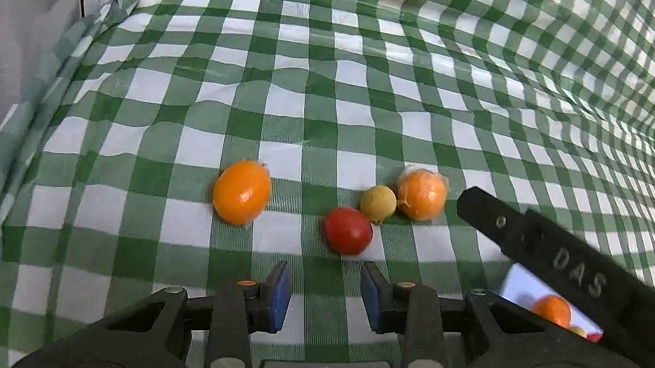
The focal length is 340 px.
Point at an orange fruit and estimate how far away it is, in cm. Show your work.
Location: (241, 190)
Edge pixels: (219, 215), (265, 168)
Size in the image = sqrt((265 - 219)**2 + (215 - 168)**2) = 66 px
Actual size ~ 4.2 cm
Distance from the camera = focal length * actual size / size in the image = 340 * 4.2 / 66 = 21.6 cm
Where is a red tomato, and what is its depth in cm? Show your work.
Location: (349, 229)
Edge pixels: (325, 231), (372, 231)
Size in the image = 372 - 325 = 47 px
Actual size ~ 3.2 cm
Distance from the camera = focal length * actual size / size in the image = 340 * 3.2 / 47 = 23.1 cm
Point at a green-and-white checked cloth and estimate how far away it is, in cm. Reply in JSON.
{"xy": [507, 40], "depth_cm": 44.6}
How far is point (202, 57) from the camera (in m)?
0.285
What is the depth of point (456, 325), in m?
0.089
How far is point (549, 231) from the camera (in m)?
0.095
